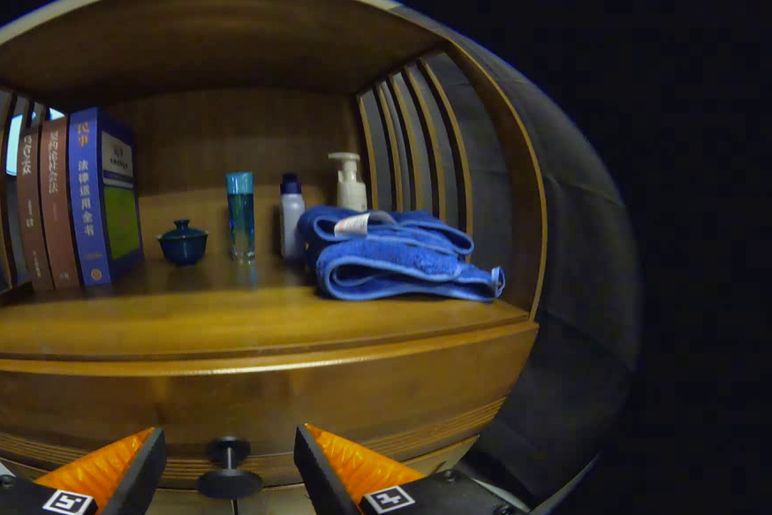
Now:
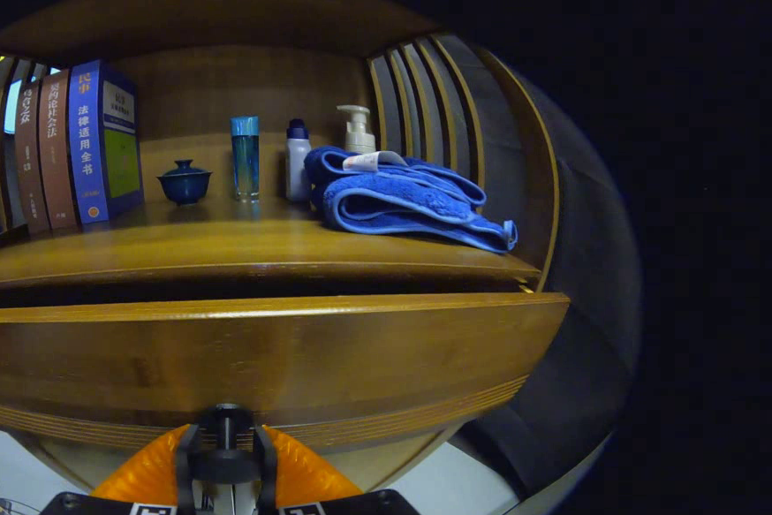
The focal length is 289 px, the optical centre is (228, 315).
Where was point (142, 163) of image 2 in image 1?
[141, 219]
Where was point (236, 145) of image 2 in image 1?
[232, 203]
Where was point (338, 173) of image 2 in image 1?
[330, 240]
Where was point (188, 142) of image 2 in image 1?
[185, 198]
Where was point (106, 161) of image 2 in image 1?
[106, 221]
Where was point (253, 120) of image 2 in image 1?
[247, 176]
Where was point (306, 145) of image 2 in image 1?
[299, 201]
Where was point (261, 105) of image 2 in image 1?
[255, 155]
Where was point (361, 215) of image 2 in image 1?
[352, 282]
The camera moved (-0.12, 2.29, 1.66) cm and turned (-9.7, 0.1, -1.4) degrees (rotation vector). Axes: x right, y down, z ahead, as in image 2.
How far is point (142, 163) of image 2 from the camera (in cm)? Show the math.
In image 1: (141, 219)
Lens distortion: too large to triangulate
Depth ≈ 42.2 cm
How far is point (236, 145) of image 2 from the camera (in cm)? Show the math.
In image 1: (232, 203)
Lens distortion: too large to triangulate
Depth ≈ 32.5 cm
